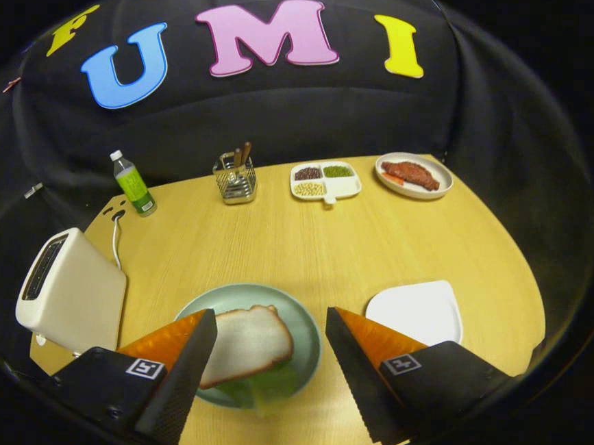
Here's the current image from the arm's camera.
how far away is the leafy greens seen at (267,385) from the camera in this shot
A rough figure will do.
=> 19 centimeters
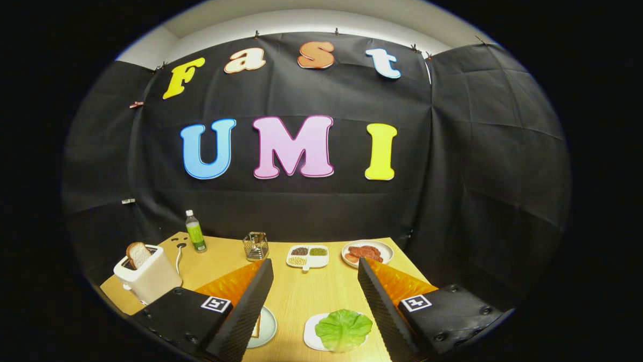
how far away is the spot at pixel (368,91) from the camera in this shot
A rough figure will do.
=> 80 centimeters
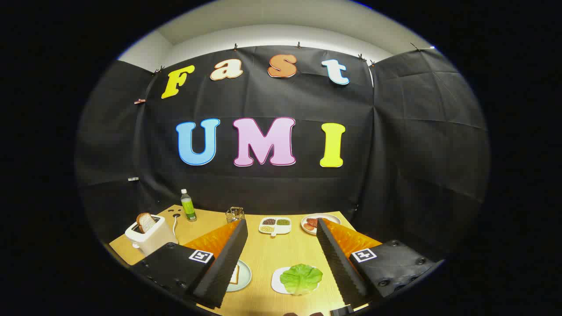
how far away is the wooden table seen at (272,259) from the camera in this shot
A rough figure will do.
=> 42 centimeters
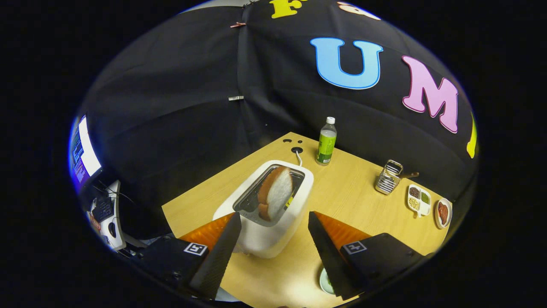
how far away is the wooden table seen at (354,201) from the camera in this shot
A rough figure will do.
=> 39 centimeters
